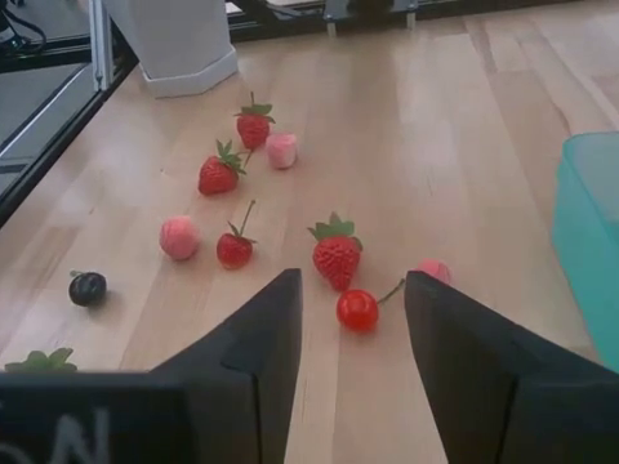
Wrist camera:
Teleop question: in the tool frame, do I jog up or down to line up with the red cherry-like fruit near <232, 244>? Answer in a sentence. You'd move down.
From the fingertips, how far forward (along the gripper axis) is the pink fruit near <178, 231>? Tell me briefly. 7.8in or so.
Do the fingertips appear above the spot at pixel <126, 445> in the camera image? Yep.
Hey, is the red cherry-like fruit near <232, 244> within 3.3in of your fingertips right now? Nope
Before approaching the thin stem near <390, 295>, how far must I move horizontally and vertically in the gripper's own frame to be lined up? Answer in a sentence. Go 1.5in right and 3.2in down.
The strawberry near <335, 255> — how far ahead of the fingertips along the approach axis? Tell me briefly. Roughly 6.1in ahead of the tips.
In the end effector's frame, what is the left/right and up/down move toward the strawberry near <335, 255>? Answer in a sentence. Move the gripper 0.1in right and 2.2in down.
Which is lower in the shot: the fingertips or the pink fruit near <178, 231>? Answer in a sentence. In the shot, the fingertips appear lower than the pink fruit near <178, 231>.
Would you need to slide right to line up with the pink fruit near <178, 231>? Nope
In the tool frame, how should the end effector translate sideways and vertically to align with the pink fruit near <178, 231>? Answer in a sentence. Move 4.4in left and 2.1in down.
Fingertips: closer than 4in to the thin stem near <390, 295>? Nope
